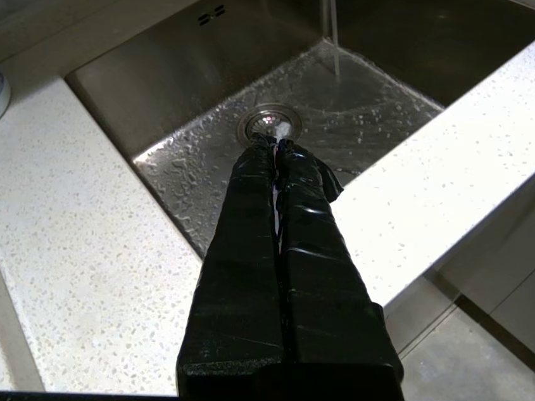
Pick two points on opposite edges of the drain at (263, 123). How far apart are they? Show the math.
True size ≈ 11.3 cm
Opposite edges: (237, 127), (300, 118)
Size in pixels = √((300 - 237)² + (127 - 118)²) = 64 px
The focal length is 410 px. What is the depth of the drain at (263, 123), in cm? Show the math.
Distance = focal length · true size / size in pixels = 410 · 11.3 / 64 = 72.4 cm
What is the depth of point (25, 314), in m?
0.359
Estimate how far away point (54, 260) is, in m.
0.385
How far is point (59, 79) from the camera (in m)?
0.541
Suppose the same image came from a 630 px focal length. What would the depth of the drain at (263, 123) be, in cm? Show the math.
Distance = focal length · true size / size in pixels = 630 · 11.3 / 64 = 111.2 cm
